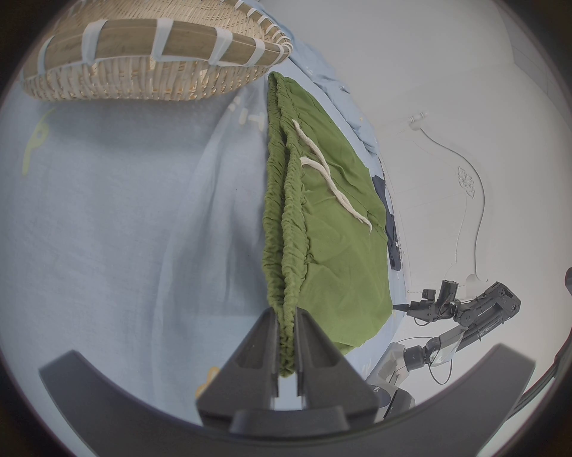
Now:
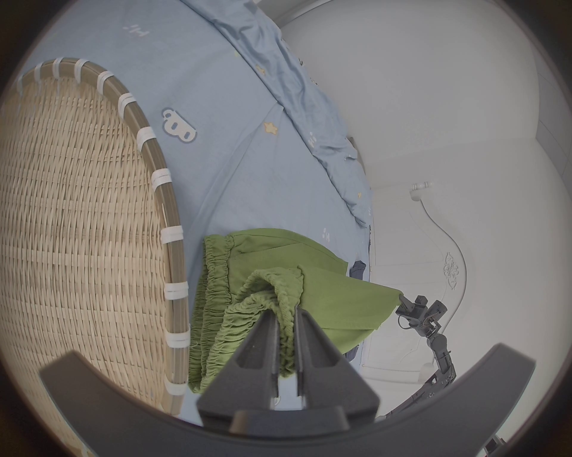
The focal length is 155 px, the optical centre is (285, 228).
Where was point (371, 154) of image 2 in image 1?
[364, 102]
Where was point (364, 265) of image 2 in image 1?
[383, 182]
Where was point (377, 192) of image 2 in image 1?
[379, 132]
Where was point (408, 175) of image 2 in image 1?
[403, 111]
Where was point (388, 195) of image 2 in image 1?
[389, 131]
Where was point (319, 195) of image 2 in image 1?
[327, 106]
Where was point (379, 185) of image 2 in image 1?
[379, 126]
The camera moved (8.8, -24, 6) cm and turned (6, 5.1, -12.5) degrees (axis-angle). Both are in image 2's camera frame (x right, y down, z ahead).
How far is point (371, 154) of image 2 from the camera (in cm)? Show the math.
Match in image 1: (364, 102)
Lens distortion: too large to triangulate
Estimated depth: about 139.6 cm
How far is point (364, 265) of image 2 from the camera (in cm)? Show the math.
Match in image 1: (383, 182)
Lens distortion: too large to triangulate
Estimated depth: about 70.6 cm
